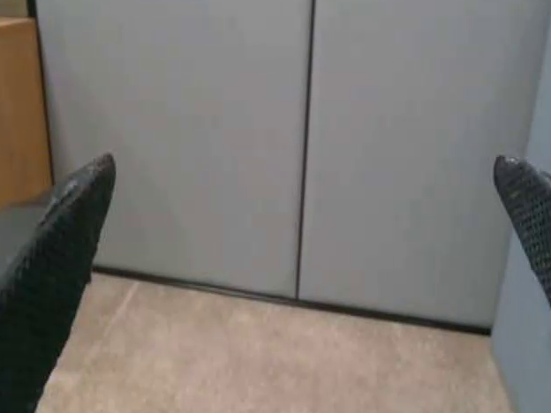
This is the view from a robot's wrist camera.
> When you look at this photo, can you tell me which of the two, the surface at (x=301, y=330) or the surface at (x=244, y=27), is positioned farther away from the camera that took it? Answer in JSON.
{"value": "surface at (x=301, y=330)"}
> When you look at this photo, can you tell me which of the two, the surface at (x=528, y=124) or the surface at (x=268, y=263), is positioned farther away from the camera that took it? Answer in JSON.
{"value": "surface at (x=268, y=263)"}
> Find the real distance, not the image one, between the surface at (x=244, y=27) and the surface at (x=489, y=360). Use metres. Answer in JSON.
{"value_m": 0.683}
> Could you tell me how far apart the surface at (x=528, y=124) and the surface at (x=301, y=330) really are in metres? Answer in JSON.
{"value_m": 0.519}
> Find out if the surface at (x=92, y=132) is farther than 0.55 m from the camera
Answer in JSON.
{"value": true}
